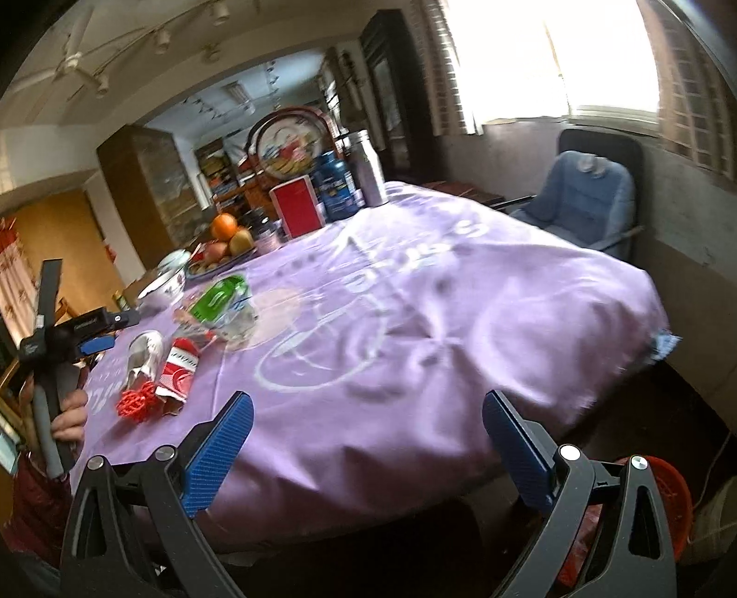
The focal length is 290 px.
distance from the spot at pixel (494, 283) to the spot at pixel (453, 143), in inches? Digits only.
67.0

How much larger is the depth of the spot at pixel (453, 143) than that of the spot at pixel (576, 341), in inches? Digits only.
55.9

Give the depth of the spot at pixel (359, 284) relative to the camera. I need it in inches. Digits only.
15.4

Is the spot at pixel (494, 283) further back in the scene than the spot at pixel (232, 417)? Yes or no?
Yes

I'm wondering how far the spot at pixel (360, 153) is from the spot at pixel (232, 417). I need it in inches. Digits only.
29.0

